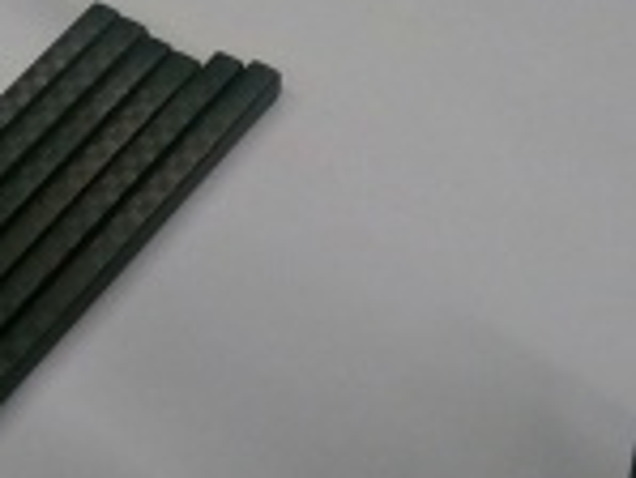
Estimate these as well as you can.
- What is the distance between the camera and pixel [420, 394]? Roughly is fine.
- It's about 14 cm away.
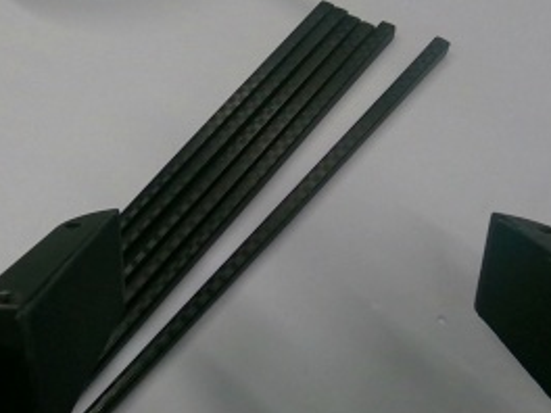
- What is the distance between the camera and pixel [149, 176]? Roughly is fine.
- It's about 15 cm away.
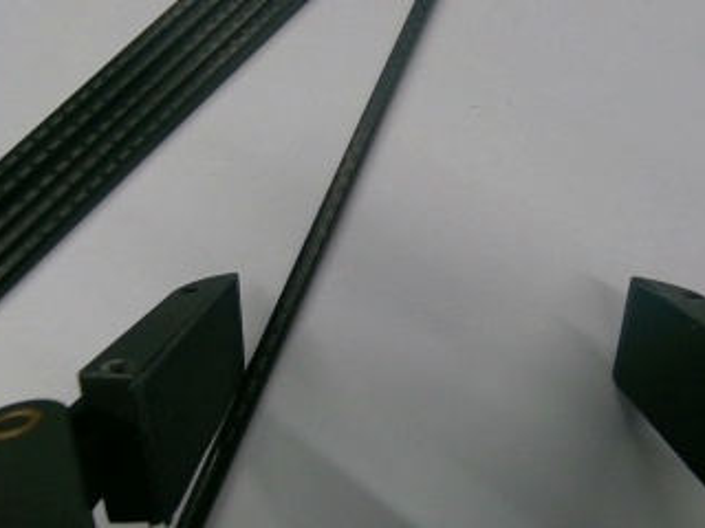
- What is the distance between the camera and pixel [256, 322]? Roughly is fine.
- It's about 11 cm away.
